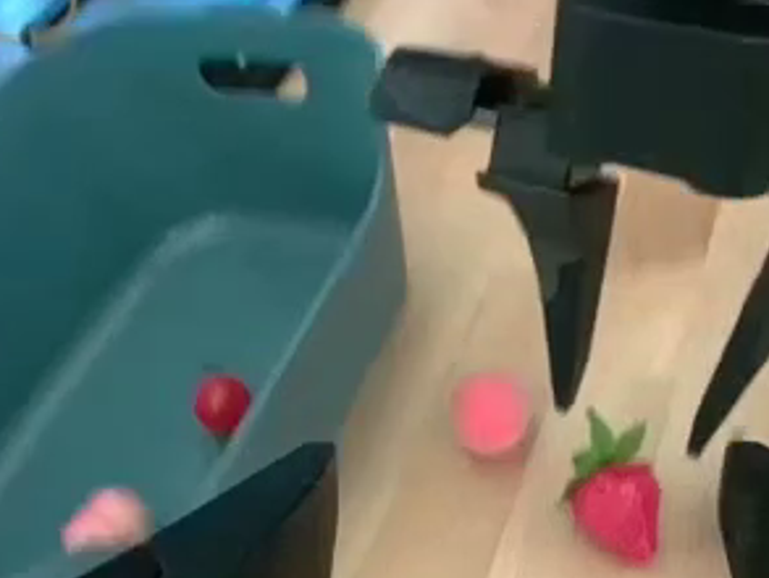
- Which would be the incorrect pick if the instruction was 'take the one on the left in this view', the pink ball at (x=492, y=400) or the red cherry at (x=224, y=395)? Format: JSON
- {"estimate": "the pink ball"}
- For the red cherry at (x=224, y=395) to come late in a sideways sweep across the picture, which side should the sweep start on, left or right? Format: JSON
- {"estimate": "right"}
